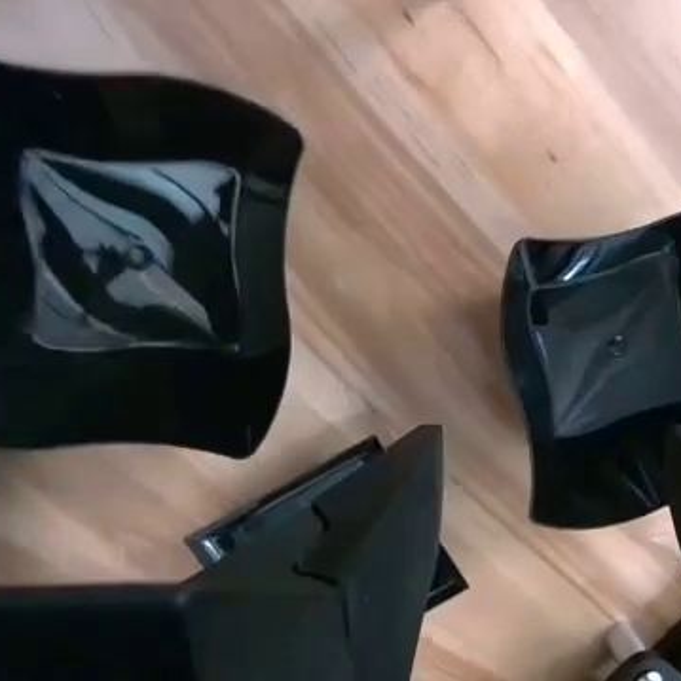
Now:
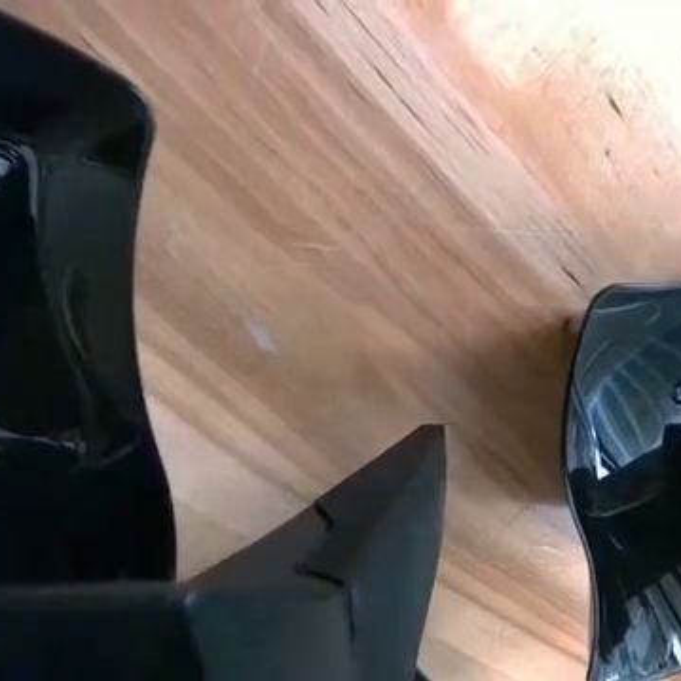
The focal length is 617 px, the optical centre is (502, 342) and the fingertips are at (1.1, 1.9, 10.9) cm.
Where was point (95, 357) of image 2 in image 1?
[248, 301]
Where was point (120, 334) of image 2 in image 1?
[269, 270]
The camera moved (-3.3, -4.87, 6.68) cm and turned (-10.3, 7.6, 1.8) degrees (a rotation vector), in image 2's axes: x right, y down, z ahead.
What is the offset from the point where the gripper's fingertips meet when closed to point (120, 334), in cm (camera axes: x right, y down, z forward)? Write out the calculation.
Same point in image 1: (269, 270)
Lens distortion: small
With the camera's turn undone = (269, 270) rotated by (10.3, -7.6, -1.8) degrees = (154, 155)
Disparity in y = 155 - 334 = -179 px
Pixels from centre = 155 - 342 = -187 px
Depth = (focal length * move down - pixels from centre * move ahead) / disparity = (617 * (-4.87) - (-187) * 6.68) / (-179) = (-3004.79 - (-1249.16)) / (-179) = -1755.63 / (-179) = 9.8 cm
Right of the camera = (x - centre x) * depth / focal length = (120 - 502) * 9.8 / 617 = -6.1 cm
Down from the camera = (y - centre y) * depth / focal length = (334 - 342) * 9.8 / 617 = -0.1 cm
Offset = (right, down, depth) - fingertips = (-6.1, -0.1, 9.8) - (1.1, 1.9, 10.9) = (-7.2, -2.0, -1.1) cm
Would the fingertips close on that exact spot? no
